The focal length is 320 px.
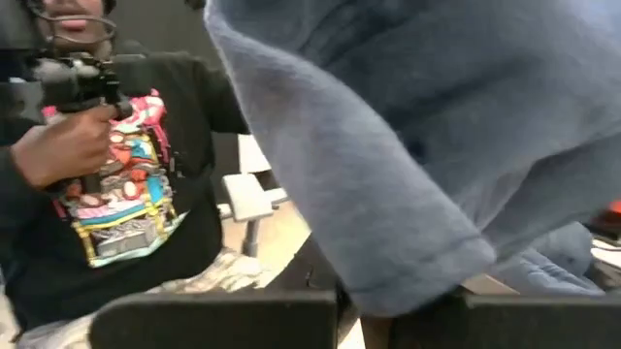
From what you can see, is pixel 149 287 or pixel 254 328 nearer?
pixel 254 328

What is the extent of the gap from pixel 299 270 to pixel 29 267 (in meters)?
0.742

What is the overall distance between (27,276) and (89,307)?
124 mm

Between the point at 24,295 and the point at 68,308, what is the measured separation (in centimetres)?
8.1

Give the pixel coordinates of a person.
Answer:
(107,174)

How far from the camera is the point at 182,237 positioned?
68.7 centimetres

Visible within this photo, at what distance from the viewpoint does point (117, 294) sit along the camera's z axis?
607 mm

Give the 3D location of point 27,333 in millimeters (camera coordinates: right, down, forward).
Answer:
(-522, 284, 566)

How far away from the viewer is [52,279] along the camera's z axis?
571 mm

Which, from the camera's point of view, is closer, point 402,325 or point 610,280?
point 402,325

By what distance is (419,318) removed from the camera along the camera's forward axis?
0.049 meters

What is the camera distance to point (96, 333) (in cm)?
3.5

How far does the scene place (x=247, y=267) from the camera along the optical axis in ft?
2.447

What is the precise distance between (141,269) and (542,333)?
723 mm

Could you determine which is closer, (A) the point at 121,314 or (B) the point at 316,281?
(A) the point at 121,314

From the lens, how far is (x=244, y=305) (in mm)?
34

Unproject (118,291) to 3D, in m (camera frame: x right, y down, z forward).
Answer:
(-0.381, 0.223, 0.607)

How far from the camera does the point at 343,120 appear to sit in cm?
6.7
